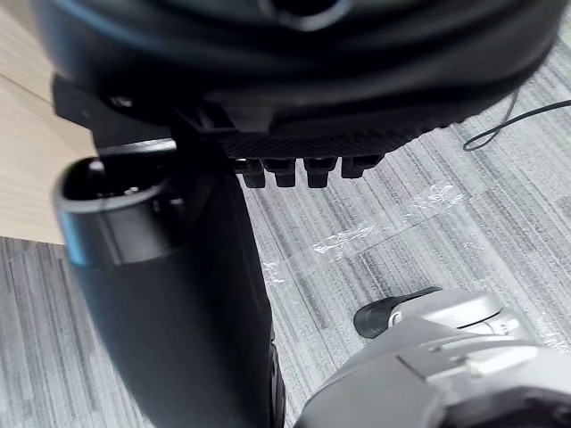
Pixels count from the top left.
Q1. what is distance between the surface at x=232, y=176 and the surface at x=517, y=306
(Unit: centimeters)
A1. Around 66.5 centimeters.

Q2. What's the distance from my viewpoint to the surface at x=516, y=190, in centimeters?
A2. Around 56.0 centimeters.

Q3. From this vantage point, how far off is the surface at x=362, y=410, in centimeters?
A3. Around 10.0 centimeters.

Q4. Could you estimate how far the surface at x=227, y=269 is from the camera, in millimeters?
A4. Around 61 millimeters.

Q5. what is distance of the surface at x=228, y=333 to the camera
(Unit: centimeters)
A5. Around 6.1 centimeters.

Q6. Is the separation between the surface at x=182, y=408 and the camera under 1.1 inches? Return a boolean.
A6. False

